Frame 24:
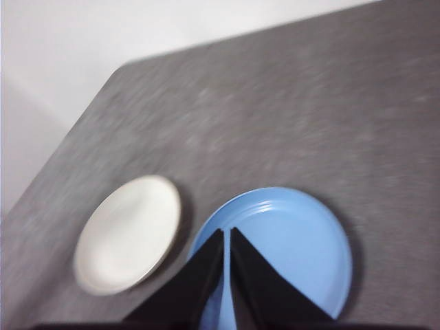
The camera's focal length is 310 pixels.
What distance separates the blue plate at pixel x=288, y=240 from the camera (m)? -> It's about 0.382 m away.
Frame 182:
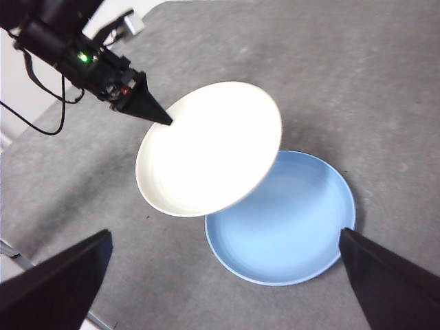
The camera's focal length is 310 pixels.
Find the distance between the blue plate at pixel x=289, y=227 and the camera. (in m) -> 0.417 m from the camera.
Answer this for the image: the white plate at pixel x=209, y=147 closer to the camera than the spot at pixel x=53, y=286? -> No
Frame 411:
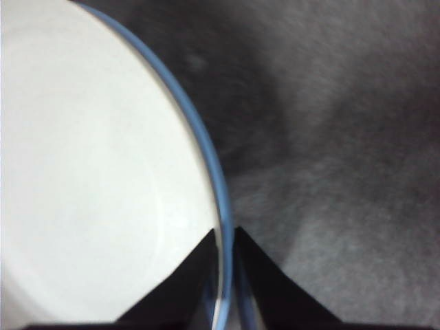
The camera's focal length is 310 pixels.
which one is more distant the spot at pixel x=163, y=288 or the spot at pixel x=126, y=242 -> the spot at pixel x=126, y=242
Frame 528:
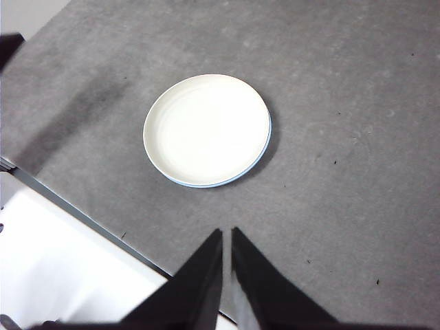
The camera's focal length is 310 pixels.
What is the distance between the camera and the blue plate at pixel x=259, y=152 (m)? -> The depth is 0.463 m.
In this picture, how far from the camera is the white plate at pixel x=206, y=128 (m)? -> It's roughly 0.510 m from the lens.
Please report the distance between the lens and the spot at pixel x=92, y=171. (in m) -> I'd estimate 0.529 m.
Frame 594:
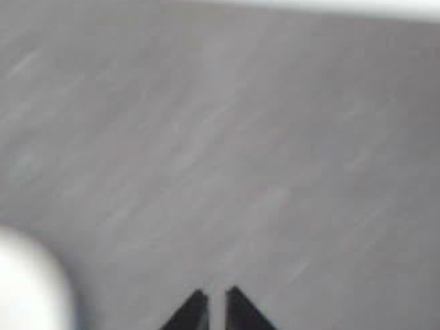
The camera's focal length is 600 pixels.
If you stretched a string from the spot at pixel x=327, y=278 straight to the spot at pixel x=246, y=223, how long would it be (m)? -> approx 0.086 m
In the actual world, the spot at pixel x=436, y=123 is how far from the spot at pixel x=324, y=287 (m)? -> 0.236 m
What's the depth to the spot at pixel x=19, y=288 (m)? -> I'd estimate 0.467 m.
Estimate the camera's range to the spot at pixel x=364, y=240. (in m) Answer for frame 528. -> 0.394 m or so.
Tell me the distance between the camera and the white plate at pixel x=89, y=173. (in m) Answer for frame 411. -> Roughly 0.158 m.
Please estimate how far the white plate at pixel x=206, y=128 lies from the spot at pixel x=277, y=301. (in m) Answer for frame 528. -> About 0.449 m.
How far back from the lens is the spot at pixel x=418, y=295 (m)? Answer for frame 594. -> Somewhere near 0.468 m.
